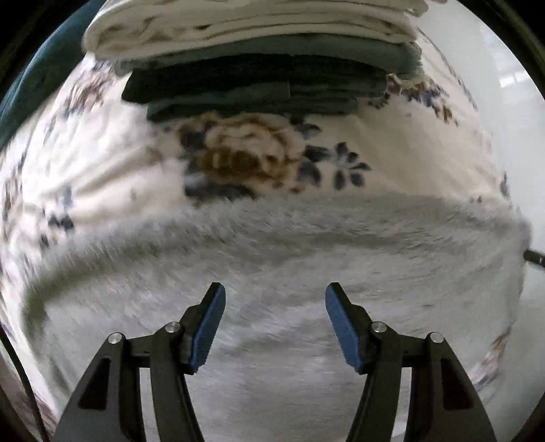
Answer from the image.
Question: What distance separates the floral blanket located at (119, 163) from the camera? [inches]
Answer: Roughly 7.0 in.

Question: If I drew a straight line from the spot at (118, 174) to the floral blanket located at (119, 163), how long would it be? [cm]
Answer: Roughly 1.5 cm.

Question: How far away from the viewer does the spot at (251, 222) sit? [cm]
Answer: Roughly 17.6 cm.

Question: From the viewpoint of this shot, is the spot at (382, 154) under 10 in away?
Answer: Yes.

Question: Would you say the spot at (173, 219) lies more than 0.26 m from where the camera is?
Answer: No.

